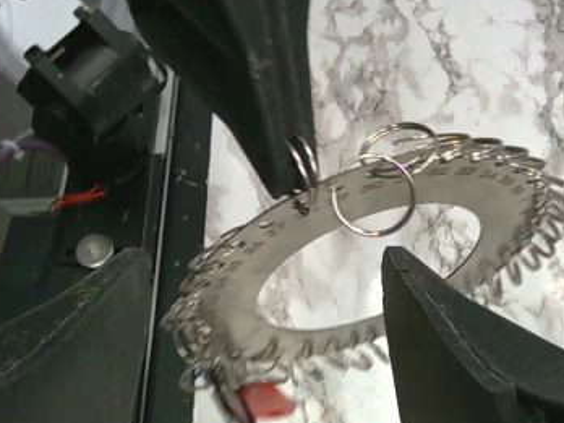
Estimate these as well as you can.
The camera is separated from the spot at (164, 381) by 0.46 m.
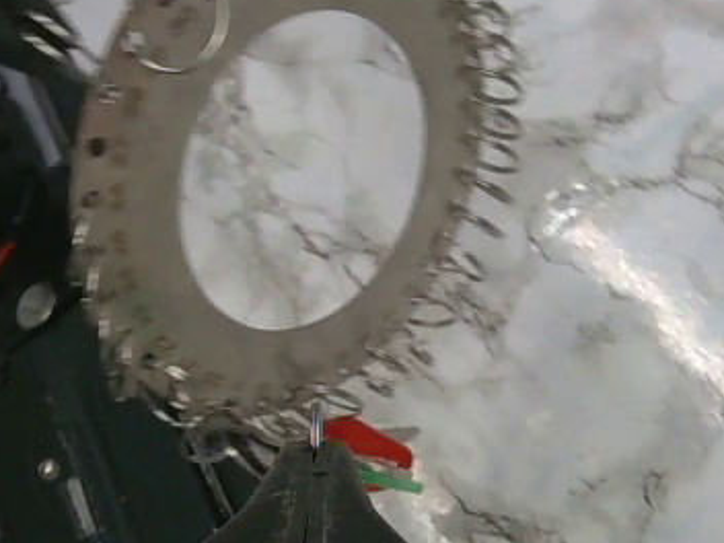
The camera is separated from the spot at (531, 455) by 0.30 m.
